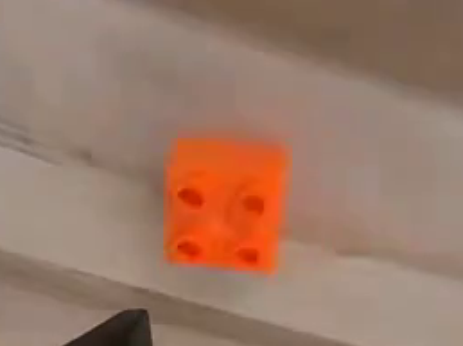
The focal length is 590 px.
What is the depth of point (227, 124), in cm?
15.8
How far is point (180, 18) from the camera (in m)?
0.145
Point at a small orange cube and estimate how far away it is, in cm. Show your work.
Position in the image: (225, 201)
Endpoints: (216, 266), (231, 138)
Size in the image = √((231 − 216)² + (266 − 138)²) = 129 px
Real size ≈ 3.5 cm
Depth = focal length × real size / size in the image = 590 × 3.5 / 129 = 16.0 cm
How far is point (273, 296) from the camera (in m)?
0.186
